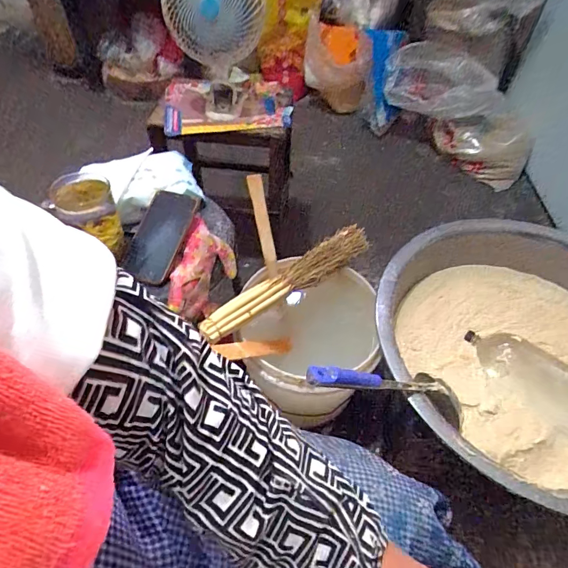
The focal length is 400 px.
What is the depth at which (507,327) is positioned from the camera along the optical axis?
2.514 feet

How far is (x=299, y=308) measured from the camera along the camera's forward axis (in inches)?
29.17

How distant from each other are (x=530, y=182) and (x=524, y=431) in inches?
48.55

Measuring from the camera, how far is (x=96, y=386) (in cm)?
19.5

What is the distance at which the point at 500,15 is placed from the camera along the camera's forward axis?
143.7cm

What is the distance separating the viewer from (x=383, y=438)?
570 millimetres

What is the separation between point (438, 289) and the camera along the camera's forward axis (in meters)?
0.798

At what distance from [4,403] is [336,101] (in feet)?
6.191

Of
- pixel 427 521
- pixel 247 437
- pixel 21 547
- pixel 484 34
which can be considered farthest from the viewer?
pixel 484 34

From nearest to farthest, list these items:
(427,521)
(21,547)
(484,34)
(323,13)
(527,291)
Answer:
(21,547)
(427,521)
(527,291)
(484,34)
(323,13)

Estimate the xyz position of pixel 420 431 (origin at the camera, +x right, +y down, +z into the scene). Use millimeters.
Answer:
(188, 201, 553)

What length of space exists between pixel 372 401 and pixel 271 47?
4.954 feet

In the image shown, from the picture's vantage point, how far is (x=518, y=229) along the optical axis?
32.56 inches

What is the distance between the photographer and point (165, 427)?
229 millimetres

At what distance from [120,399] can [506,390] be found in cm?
66.9

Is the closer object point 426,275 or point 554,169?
point 426,275

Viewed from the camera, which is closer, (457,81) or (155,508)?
(155,508)

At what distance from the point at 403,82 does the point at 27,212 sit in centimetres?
178.5

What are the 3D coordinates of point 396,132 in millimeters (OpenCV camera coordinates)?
(445, -599, 1592)

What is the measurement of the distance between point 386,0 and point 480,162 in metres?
0.758

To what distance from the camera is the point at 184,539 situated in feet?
1.126

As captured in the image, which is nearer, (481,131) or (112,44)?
(481,131)

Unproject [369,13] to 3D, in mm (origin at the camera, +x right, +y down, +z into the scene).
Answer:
(361, -1141, 1704)
